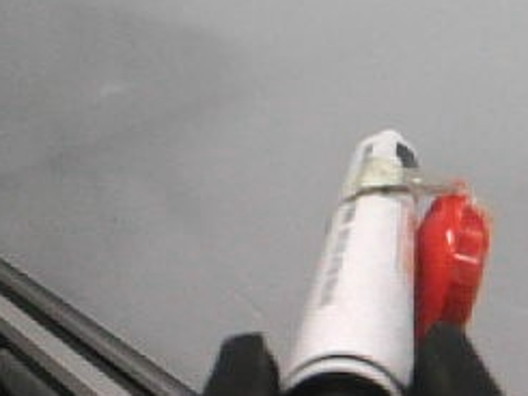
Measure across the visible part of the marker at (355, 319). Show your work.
Physical span ≈ 1.2 cm
Opposite edges: (305, 316), (413, 324)
Span in pixels = √((413 - 305)² + (324 - 316)²) = 108 px
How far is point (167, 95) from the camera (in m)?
0.475
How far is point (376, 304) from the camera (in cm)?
11.8
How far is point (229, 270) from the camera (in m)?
0.477
